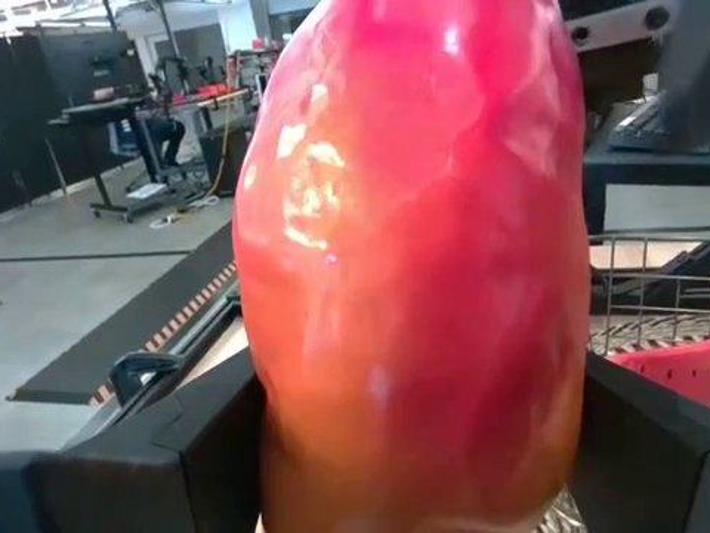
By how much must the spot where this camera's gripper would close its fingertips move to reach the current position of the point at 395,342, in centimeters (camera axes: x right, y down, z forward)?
(-0.7, -0.9, -4.2)

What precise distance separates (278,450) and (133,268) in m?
3.218

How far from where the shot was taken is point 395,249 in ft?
0.217

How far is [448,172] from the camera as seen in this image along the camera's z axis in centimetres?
6.6

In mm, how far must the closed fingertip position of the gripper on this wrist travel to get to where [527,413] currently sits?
40

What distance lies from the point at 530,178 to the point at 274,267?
0.040 m

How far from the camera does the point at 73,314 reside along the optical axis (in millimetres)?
2555

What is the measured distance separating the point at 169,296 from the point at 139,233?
1.268 meters

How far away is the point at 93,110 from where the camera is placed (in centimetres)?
346.2

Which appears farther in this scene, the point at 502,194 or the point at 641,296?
the point at 641,296

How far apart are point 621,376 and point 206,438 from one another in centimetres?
6.8

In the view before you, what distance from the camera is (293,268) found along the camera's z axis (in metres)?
0.072

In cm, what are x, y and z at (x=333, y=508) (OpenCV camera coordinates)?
(-0.3, 3.8, 7.5)

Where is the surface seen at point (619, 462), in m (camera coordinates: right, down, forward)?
(0.041, 0.031, 0.073)

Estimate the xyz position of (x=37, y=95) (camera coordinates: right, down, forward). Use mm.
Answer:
(-2763, -1488, 4216)

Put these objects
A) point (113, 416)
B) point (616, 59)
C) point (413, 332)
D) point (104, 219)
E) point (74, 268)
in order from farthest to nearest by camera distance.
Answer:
1. point (104, 219)
2. point (74, 268)
3. point (113, 416)
4. point (616, 59)
5. point (413, 332)

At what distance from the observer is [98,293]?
2738 mm

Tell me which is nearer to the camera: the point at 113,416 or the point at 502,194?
the point at 502,194

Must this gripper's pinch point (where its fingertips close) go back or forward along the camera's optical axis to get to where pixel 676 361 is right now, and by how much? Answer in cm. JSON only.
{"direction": "forward", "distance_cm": 21.0}

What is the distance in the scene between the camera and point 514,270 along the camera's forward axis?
0.223 feet

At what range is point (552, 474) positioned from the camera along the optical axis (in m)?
0.076

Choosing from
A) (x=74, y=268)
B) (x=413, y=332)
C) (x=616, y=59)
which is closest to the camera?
(x=413, y=332)

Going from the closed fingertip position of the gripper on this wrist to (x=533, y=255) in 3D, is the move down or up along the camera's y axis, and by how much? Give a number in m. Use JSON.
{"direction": "up", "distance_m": 0.022}

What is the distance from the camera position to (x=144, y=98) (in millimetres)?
3702

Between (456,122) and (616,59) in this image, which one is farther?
(616,59)

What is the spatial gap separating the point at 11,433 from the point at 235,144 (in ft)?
8.761

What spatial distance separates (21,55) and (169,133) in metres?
1.386
